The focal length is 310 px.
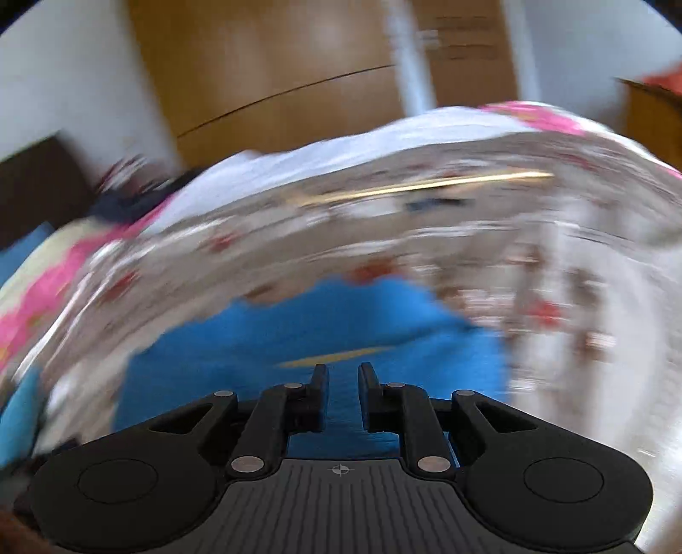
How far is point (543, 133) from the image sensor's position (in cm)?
57.8

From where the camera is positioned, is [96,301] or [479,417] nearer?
[479,417]

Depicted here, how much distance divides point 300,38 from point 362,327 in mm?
2044

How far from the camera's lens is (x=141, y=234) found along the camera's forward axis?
688 millimetres

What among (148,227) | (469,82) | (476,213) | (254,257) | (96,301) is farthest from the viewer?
(469,82)

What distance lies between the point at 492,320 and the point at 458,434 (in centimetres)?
18.9

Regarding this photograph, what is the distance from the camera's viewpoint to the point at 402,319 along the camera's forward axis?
25.3cm

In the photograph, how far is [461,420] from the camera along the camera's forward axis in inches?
2.97

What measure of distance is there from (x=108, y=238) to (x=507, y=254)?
1.07m

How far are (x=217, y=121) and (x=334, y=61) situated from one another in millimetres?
873

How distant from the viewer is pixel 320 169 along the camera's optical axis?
74.0 cm

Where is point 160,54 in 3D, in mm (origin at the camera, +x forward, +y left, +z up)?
(1449, 1264, 1658)

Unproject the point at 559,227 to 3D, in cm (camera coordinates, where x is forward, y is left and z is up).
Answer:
(28.1, -23.5, 7.2)

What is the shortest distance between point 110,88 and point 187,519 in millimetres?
2279

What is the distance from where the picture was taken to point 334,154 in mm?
816

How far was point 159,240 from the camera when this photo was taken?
0.62 meters

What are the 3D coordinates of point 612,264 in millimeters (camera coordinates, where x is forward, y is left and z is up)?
(223, -259, 29)

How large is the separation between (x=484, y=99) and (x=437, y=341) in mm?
2757

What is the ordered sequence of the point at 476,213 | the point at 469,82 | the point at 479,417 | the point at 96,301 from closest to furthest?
the point at 479,417, the point at 476,213, the point at 96,301, the point at 469,82

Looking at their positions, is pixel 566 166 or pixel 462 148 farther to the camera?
pixel 462 148

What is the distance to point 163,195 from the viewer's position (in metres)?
1.01

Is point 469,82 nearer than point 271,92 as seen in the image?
No

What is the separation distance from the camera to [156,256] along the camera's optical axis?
1.941ft
